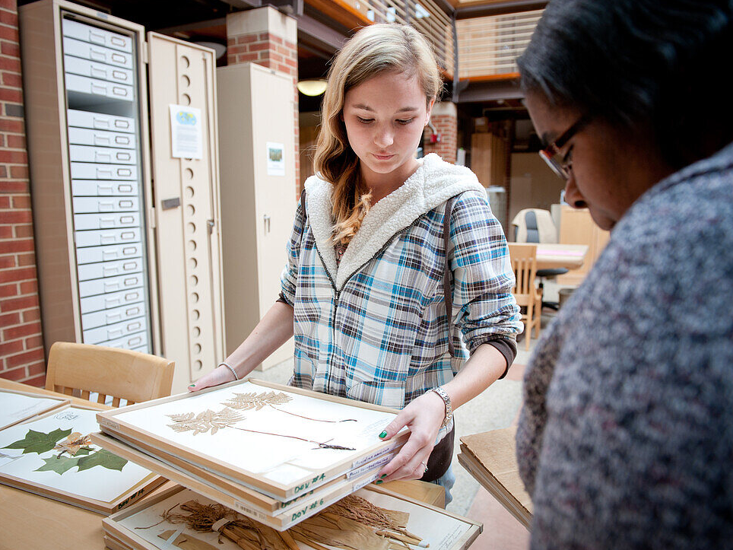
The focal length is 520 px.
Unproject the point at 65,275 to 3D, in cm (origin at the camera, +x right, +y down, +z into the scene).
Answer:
(-155, 0, 269)

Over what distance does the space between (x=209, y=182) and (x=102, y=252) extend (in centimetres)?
95

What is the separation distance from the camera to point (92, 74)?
273 centimetres

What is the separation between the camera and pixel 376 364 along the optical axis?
109 cm

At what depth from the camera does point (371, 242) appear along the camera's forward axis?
44.6 inches

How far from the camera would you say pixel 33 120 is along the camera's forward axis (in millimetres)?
2606

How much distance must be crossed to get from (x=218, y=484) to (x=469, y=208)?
71 centimetres

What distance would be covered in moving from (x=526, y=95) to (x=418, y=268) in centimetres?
58

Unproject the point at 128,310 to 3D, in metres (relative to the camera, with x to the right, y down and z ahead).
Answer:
(-1.39, 0.21, 3.03)

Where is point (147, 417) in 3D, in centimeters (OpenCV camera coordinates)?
(-37, 24, 89)

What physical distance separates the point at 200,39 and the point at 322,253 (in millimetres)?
5469

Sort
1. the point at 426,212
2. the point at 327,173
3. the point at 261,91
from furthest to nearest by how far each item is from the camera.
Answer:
the point at 261,91
the point at 327,173
the point at 426,212

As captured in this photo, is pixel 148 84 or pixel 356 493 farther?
pixel 148 84

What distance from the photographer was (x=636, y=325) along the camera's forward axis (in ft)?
1.00

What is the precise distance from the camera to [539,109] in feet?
1.72

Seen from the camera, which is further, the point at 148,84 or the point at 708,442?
the point at 148,84

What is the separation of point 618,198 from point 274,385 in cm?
82

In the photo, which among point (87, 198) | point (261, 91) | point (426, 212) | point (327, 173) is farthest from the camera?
point (261, 91)

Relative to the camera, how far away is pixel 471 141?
1181 centimetres

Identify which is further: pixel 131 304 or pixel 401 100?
pixel 131 304

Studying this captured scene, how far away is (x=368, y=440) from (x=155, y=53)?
3014 millimetres

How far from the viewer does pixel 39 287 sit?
2.74 m

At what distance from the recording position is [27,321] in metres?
2.69
